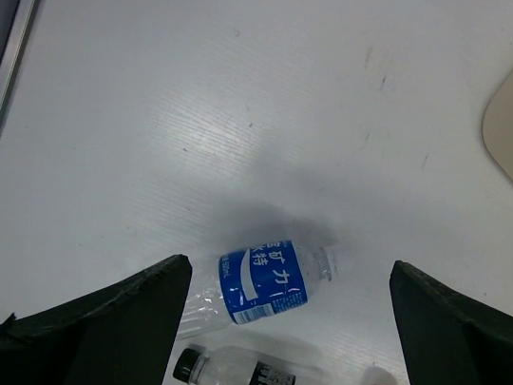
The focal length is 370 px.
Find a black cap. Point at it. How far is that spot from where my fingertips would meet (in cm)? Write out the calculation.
Where the fingertips would meet: at (288, 264), depth ≈ 14.9 cm
Black cap: at (188, 357), depth ≈ 35.8 cm
Forward = object depth − fingertip depth = 35.8 − 14.9 = 20.9 cm
Right of the fingertips ≈ -10.5 cm
Down from the fingertips ≈ 11.3 cm
Total distance = √(forward² + right² + down²) = √(20.9² + (-10.5)² + 11.3²) = 26.0 cm
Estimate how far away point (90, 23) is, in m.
0.32
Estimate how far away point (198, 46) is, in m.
0.33
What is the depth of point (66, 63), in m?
0.32
